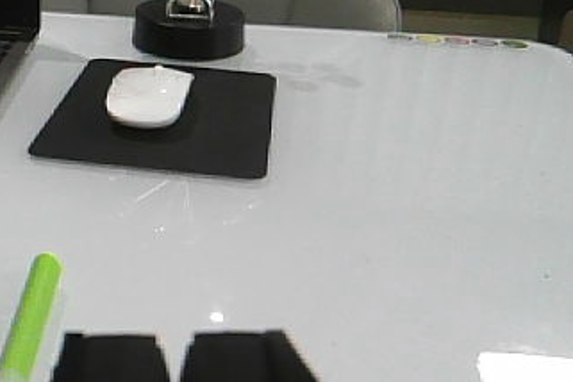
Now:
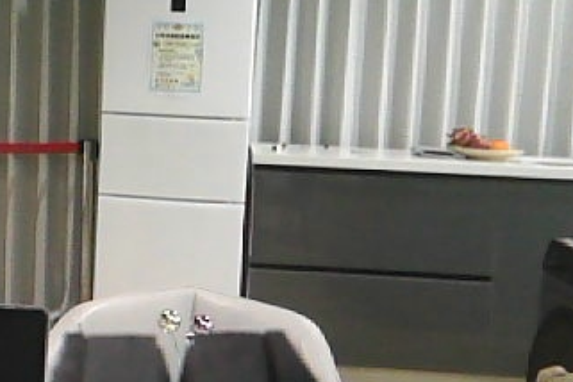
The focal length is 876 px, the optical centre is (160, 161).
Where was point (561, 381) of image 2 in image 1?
out of view
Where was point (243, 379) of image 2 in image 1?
on the gripper
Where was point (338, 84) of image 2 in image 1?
out of view
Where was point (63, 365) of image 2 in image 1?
on the gripper
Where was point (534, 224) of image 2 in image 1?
out of view
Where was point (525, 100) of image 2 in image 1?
out of view
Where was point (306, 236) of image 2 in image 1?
out of view
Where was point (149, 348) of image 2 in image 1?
on the gripper
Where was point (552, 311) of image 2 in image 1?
out of view
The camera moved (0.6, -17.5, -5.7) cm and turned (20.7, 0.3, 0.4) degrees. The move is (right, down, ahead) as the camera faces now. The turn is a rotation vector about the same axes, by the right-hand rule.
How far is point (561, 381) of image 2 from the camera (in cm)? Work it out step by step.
Match in image 1: out of view, so can't triangulate
Estimated depth ≈ 169.9 cm
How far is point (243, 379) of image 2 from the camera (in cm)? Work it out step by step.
Match in image 1: it moves with the camera, so can't triangulate
Estimated depth ≈ 11.1 cm
